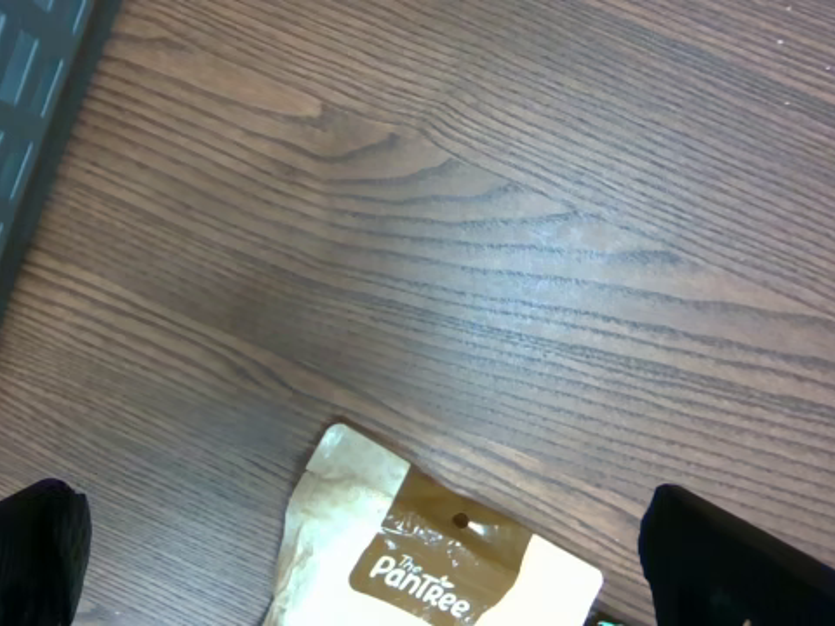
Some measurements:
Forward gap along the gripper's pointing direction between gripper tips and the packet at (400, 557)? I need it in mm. ~115 mm
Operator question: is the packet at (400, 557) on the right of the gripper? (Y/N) Y
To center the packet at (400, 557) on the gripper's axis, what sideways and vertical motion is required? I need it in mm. 23 mm right / 145 mm down
